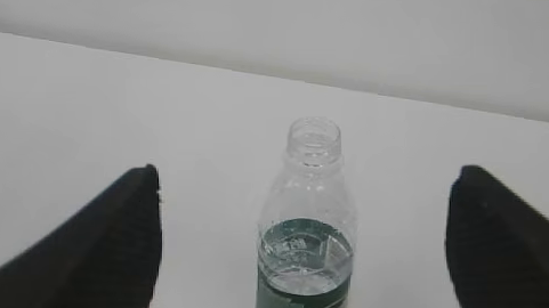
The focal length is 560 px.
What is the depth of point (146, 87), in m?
0.623
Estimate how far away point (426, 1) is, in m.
0.574
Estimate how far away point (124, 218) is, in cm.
9.7
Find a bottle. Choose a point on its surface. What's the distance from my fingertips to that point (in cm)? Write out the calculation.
Where the fingertips would meet: at (302, 189), depth ≈ 12.1 cm
Bottle: at (308, 218), depth ≈ 31.8 cm
Forward = object depth - fingertip depth = 31.8 - 12.1 = 19.7 cm
Right of the fingertips ≈ 0.2 cm
Down from the fingertips ≈ 5.8 cm
Distance = √(forward² + right² + down²) = √(19.7² + 0.2² + 5.8²) = 20.5 cm
